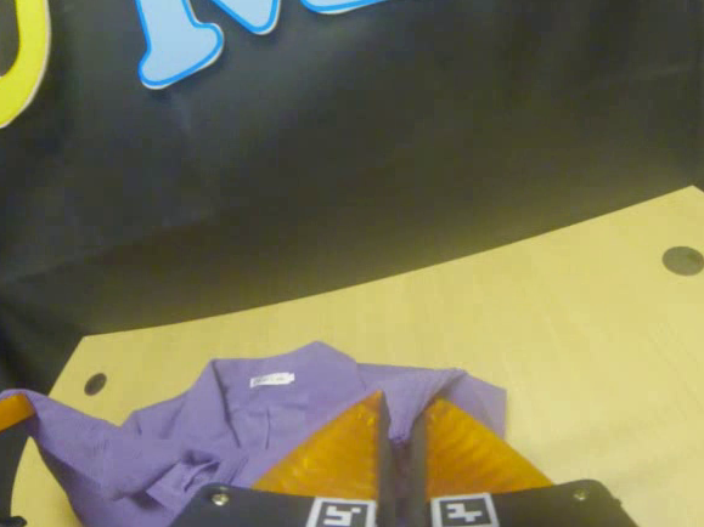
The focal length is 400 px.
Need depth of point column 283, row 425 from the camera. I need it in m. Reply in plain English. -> Point column 283, row 425 has a depth from the camera of 0.359 meters.
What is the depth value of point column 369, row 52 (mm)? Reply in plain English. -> From the lens, point column 369, row 52 is about 319 millimeters away.
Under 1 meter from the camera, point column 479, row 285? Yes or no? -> yes
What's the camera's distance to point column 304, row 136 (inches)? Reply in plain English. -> The range from the camera to point column 304, row 136 is 15.0 inches.
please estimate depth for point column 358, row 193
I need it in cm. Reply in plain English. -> Measured from the camera, point column 358, row 193 is 42.4 centimeters away.
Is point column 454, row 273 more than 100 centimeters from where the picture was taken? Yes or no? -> no
